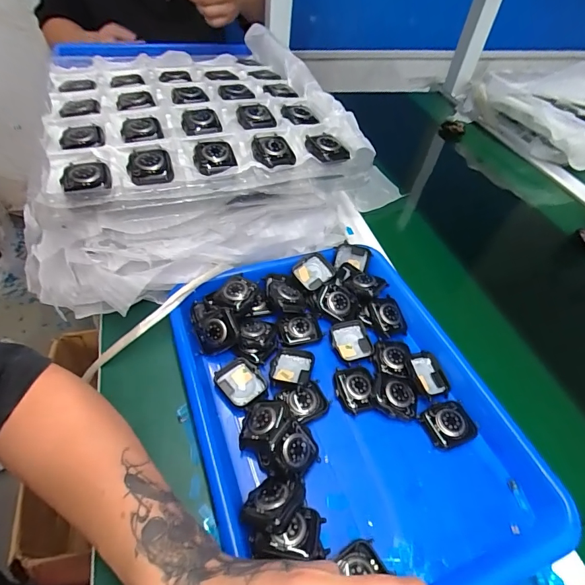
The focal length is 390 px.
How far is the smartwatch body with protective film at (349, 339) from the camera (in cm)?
39.2
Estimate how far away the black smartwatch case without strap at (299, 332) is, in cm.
39.4
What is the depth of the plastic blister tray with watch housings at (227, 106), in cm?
47.2
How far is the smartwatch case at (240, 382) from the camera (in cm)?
35.5
